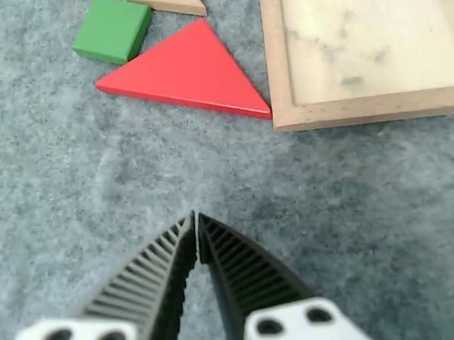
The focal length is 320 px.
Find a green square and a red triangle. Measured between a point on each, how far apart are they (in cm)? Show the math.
Green square: at (112, 32), depth ≈ 16.7 cm
Red triangle: at (189, 70), depth ≈ 16.2 cm
Offset in the image plane ≈ 4.6 cm
Depth offset = 16.7 - 16.2 = 0.5 cm
Total distance = √(offset in the image plane² + depth offset²) = √(4.6² + 0.5²) = 4.6 cm
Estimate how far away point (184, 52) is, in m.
0.166
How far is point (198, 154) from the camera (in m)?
0.155
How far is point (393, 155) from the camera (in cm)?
14.2
